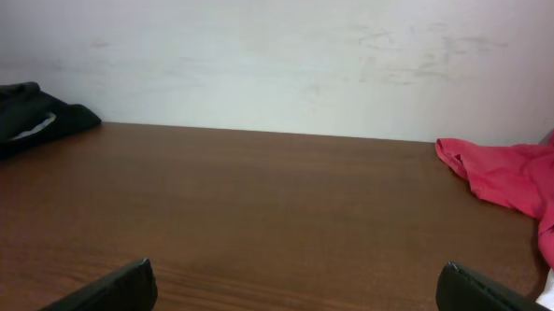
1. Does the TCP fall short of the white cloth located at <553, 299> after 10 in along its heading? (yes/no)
no
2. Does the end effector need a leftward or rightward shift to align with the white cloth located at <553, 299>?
right
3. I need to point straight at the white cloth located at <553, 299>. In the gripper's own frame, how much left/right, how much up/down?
right: 9.5 in, down: 6.3 in
